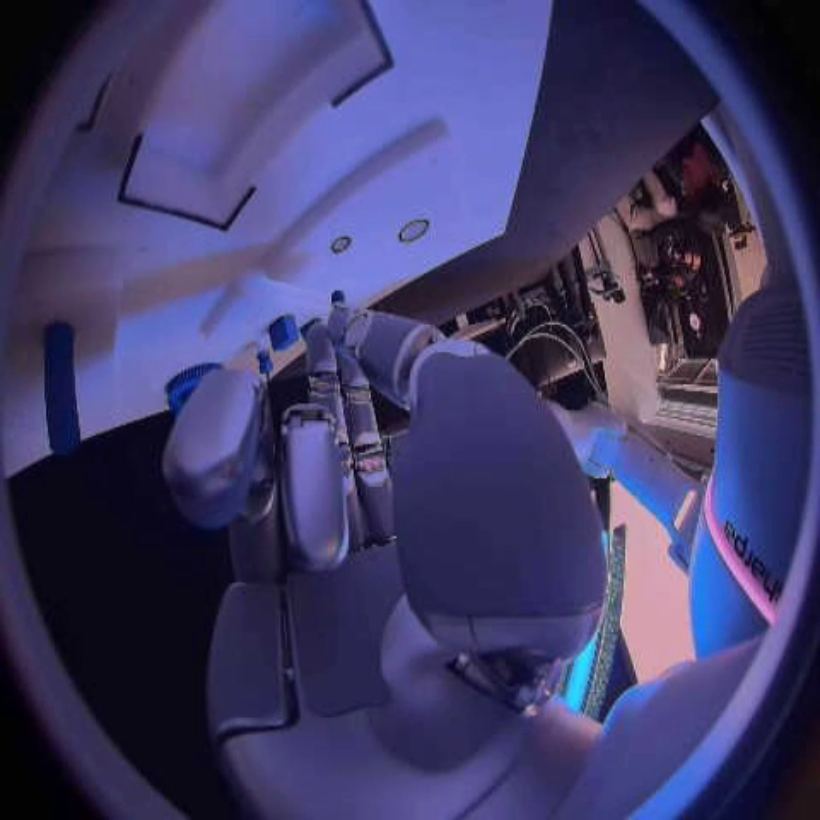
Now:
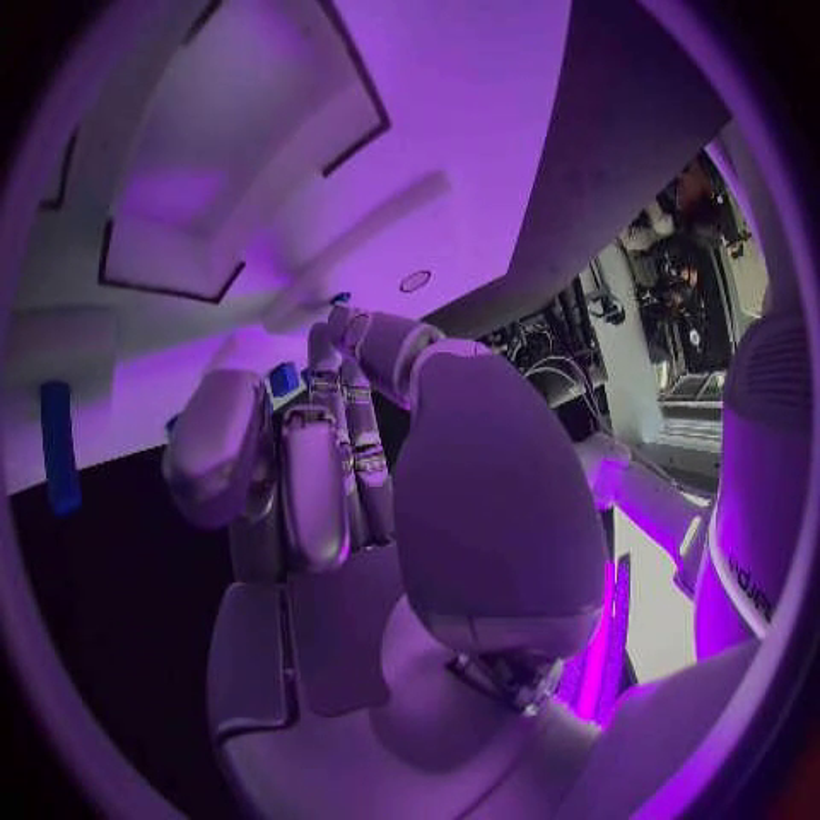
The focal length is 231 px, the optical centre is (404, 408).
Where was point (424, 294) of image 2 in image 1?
[422, 247]
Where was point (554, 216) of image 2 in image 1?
[550, 175]
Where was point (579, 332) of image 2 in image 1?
[579, 304]
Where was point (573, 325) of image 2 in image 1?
[572, 299]
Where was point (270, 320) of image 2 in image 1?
[273, 266]
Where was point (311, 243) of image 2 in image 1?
[316, 183]
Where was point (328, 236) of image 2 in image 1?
[332, 176]
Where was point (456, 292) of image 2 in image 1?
[455, 250]
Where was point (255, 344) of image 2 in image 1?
[256, 292]
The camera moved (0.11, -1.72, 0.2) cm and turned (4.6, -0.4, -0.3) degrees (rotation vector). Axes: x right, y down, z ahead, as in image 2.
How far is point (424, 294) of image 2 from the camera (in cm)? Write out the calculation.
In image 1: (422, 247)
Lens distortion: too large to triangulate
Depth by eye ≈ 17.6 cm
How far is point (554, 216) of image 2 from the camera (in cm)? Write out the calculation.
In image 1: (550, 175)
Lens distortion: too large to triangulate
Depth by eye ≈ 13.4 cm
